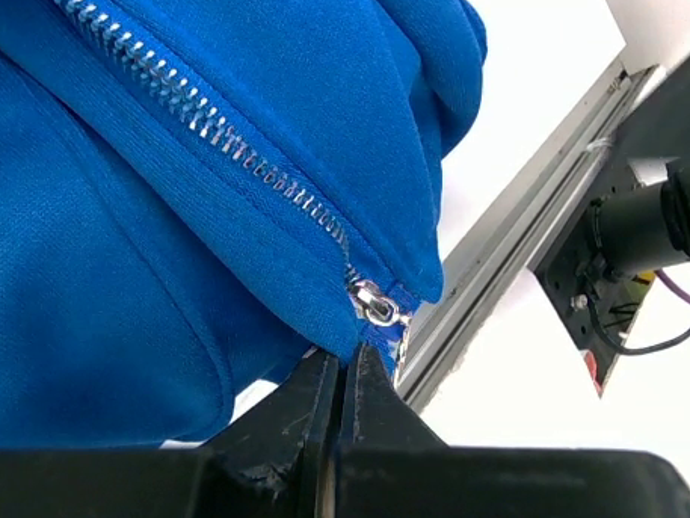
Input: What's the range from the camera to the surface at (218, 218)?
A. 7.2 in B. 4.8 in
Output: B. 4.8 in
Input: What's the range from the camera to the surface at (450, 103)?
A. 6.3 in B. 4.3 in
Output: A. 6.3 in
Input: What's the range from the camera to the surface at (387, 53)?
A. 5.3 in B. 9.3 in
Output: A. 5.3 in
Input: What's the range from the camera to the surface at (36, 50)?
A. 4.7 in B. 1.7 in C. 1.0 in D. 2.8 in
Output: A. 4.7 in
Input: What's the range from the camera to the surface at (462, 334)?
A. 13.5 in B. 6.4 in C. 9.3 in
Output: A. 13.5 in
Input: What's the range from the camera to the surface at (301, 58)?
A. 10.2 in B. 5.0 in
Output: B. 5.0 in
